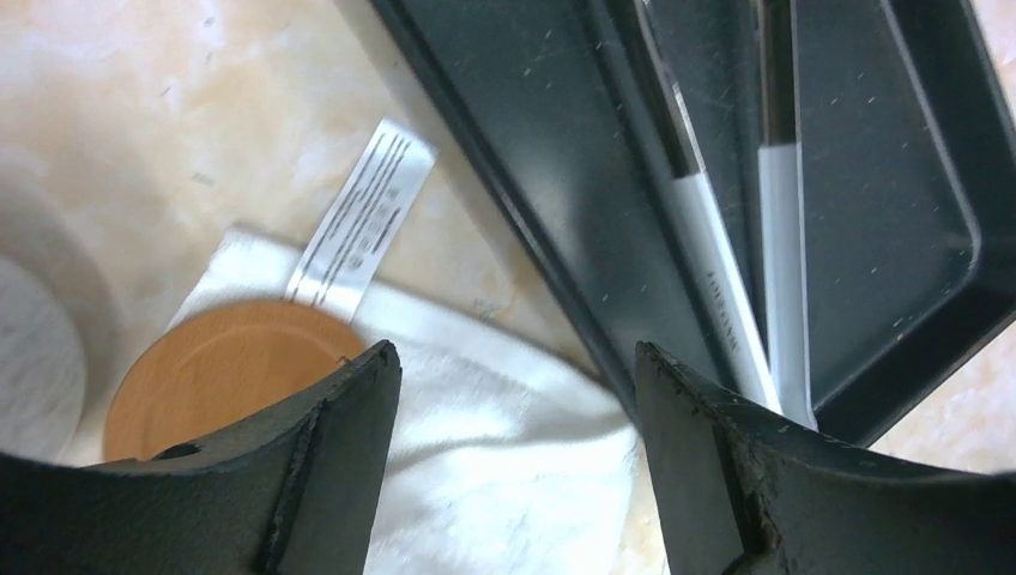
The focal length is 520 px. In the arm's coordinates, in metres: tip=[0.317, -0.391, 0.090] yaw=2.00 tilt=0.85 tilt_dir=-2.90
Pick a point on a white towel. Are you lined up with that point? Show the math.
White towel: at (506, 490)
Spot straight below the gripper: (480, 327)
Gap right in the picture ≈ 0.011 m
Gap up in the picture ≈ -0.070 m
Picture right, in the arm's axes = (cos(yaw), sin(yaw)) = (cos(2.00), sin(2.00)) = (-0.416, 0.909)
Picture up, in the arm's axes = (-sin(yaw), cos(yaw)) = (-0.909, -0.416)
Move = gap right × picture right + gap up × picture up = 0.011 × (-0.416, 0.909) + (-0.070) × (-0.909, -0.416) = (0.059, 0.039) m
New position = tip + move = (0.317, -0.391) + (0.059, 0.039) = (0.376, -0.352) m
Distance to move = √(0.059² + 0.039²) = 0.071 m
Lined up (within 0.02 m)? 0.071 ≥ 0.02, so no
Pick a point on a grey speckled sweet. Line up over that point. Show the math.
Grey speckled sweet: at (40, 344)
Spot straight below the gripper: (480, 327)
Gap right in the picture ≈ -0.133 m
Gap up in the picture ≈ 0.002 m
Picture right, in the arm's axes = (cos(yaw), sin(yaw)) = (cos(2.00), sin(2.00)) = (-0.416, 0.909)
Picture up, in the arm's axes = (-sin(yaw), cos(yaw)) = (-0.909, -0.416)
Move = gap right × picture right + gap up × picture up = -0.133 × (-0.416, 0.909) + 0.002 × (-0.909, -0.416) = (0.054, -0.122) m
New position = tip + move = (0.317, -0.391) + (0.054, -0.122) = (0.371, -0.513) m
Distance to move = √(0.054² + (-0.122)²) = 0.133 m
Lined up to begin with (within 0.02 m)? 0.133 ≥ 0.02, so no
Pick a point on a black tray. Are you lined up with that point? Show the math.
Black tray: at (908, 140)
Spot straight below the gripper: (480, 327)
Gap right in the picture ≈ 0.225 m
Gap up in the picture ≈ 0.092 m
Picture right, in the arm's axes = (cos(yaw), sin(yaw)) = (cos(2.00), sin(2.00)) = (-0.416, 0.909)
Picture up, in the arm's axes = (-sin(yaw), cos(yaw)) = (-0.909, -0.416)
Move = gap right × picture right + gap up × picture up = 0.225 × (-0.416, 0.909) + 0.092 × (-0.909, -0.416) = (-0.177, 0.166) m
New position = tip + move = (0.317, -0.391) + (-0.177, 0.166) = (0.140, -0.225) m
Distance to move = √((-0.177)² + 0.166²) = 0.243 m
Lined up (within 0.02 m)? 0.243 ≥ 0.02, so no
